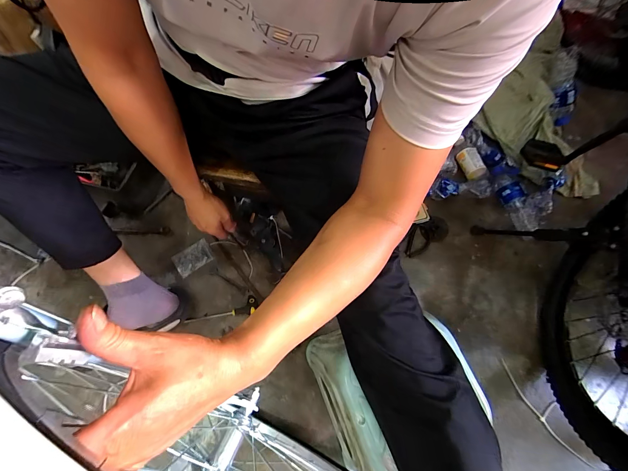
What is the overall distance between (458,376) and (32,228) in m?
0.740

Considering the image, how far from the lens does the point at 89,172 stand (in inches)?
28.75

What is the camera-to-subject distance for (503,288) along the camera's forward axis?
0.740 metres

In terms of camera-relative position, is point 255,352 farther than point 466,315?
No

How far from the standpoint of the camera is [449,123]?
249 millimetres

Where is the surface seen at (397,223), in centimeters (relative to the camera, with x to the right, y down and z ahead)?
(9.3, -1.4, 31.7)

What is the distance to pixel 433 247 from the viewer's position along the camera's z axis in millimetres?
785

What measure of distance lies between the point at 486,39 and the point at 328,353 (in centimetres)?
48.7

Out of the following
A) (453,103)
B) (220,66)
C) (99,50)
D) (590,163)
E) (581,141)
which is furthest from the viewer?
(581,141)

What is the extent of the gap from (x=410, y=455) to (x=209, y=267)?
585 millimetres

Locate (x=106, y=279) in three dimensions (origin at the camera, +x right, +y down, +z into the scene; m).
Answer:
(-0.403, 0.086, 0.550)

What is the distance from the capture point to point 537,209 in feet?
2.509

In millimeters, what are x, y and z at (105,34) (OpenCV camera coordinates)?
(-207, -199, 280)

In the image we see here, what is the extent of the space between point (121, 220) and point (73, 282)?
7.49 inches

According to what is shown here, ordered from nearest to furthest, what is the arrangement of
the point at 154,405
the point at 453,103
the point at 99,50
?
1. the point at 154,405
2. the point at 453,103
3. the point at 99,50

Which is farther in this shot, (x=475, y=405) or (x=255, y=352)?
(x=475, y=405)

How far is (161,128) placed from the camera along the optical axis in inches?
15.37

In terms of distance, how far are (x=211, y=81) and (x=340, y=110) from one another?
18.4 cm

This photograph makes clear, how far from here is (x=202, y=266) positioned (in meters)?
0.744

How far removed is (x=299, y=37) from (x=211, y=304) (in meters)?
0.631

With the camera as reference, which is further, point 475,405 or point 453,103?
point 475,405

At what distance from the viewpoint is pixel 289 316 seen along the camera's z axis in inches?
10.55

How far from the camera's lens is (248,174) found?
1.744 ft
